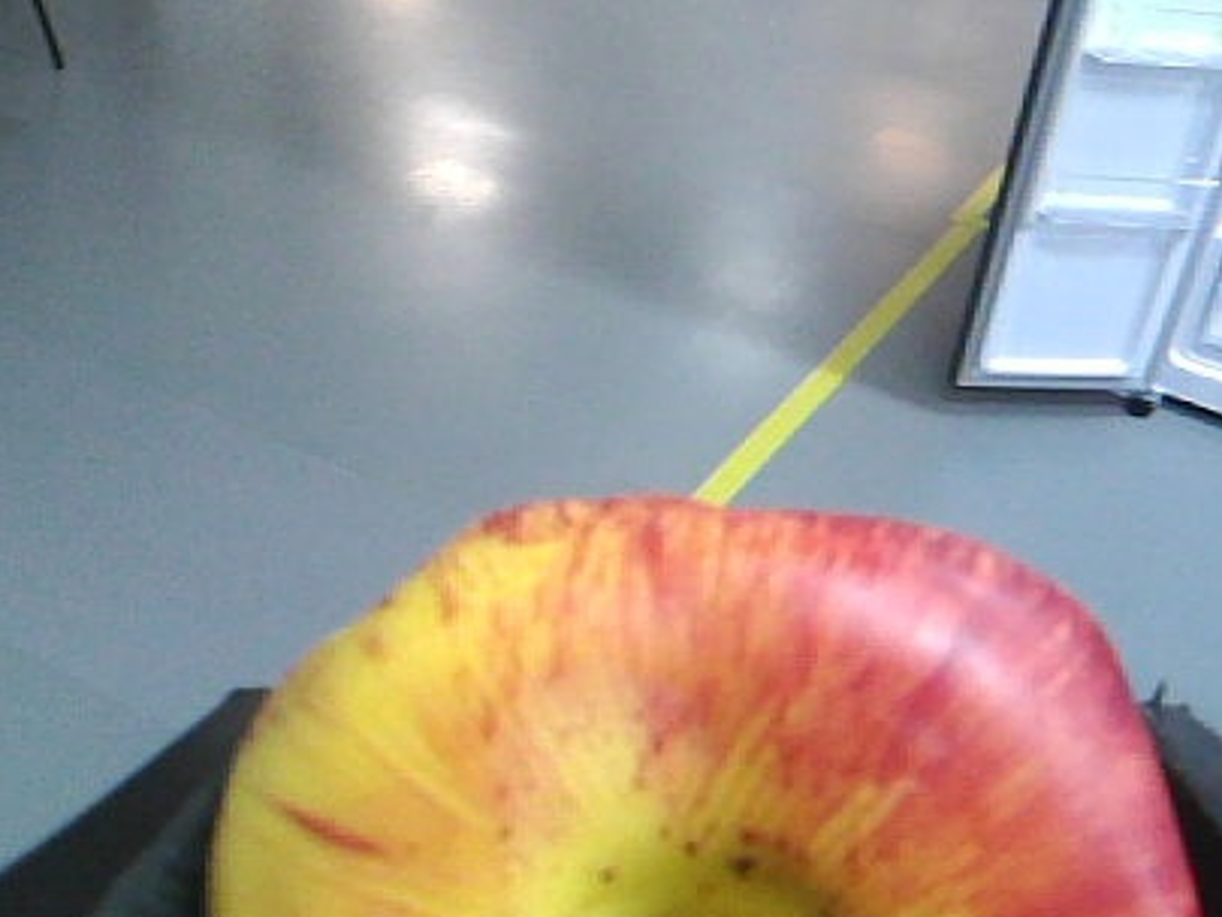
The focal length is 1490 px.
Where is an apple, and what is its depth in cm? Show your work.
Location: (710, 855)
Edge pixels: (215, 850), (1181, 850)
Span in the image = 1181 - 215 = 966 px
Real span: about 6.0 cm
Depth = focal length * real span / span in the image = 1490 * 6.0 / 966 = 9.3 cm
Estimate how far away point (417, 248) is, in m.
2.847
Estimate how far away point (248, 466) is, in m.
2.202
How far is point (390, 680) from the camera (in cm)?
9.4
